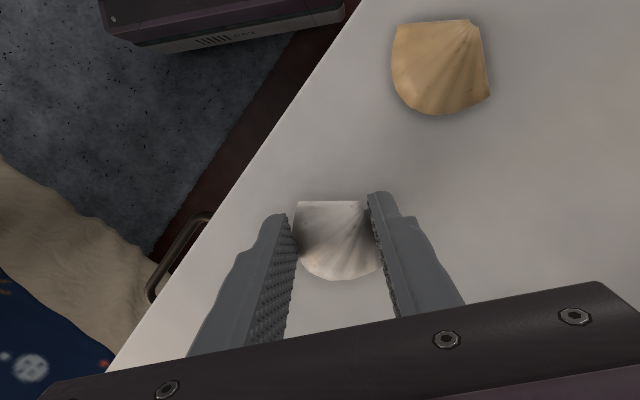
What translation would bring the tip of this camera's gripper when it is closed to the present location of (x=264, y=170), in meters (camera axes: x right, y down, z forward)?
(-0.036, -0.029, 0.024)

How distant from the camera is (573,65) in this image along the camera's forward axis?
0.182m

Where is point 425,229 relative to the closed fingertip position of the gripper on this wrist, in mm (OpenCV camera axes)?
(51, 3, 21)

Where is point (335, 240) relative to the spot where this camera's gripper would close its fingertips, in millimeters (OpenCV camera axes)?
(2, 6, -11)

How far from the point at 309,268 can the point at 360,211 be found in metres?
0.038

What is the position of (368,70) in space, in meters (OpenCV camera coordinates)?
(0.024, -0.065, 0.193)

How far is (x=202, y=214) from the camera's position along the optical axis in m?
0.334

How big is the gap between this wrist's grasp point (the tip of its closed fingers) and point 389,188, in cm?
4.1

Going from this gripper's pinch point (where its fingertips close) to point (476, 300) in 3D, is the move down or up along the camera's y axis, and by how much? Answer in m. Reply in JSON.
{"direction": "down", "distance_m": 0.043}

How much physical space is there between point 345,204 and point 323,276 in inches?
1.49

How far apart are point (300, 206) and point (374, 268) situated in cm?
4.7

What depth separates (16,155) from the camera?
3.366 feet

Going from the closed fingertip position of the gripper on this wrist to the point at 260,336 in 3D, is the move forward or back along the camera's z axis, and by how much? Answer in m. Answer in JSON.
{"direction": "back", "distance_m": 0.076}

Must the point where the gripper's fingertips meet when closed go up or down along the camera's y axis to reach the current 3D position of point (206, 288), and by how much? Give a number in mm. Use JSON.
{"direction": "down", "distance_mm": 40}

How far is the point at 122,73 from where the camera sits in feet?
3.112

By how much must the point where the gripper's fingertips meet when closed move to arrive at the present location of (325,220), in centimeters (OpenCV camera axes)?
(-0.3, -0.3, -0.7)

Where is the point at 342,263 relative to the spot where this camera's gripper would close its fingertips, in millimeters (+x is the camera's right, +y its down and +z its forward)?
(5, 17, -5)

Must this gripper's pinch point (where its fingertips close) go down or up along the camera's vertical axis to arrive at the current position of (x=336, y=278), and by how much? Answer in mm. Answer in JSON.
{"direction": "down", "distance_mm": 26}

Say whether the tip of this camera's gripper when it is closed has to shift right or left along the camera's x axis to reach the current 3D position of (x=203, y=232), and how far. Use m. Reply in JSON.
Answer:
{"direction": "left", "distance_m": 0.073}

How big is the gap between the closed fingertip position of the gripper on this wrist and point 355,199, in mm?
29
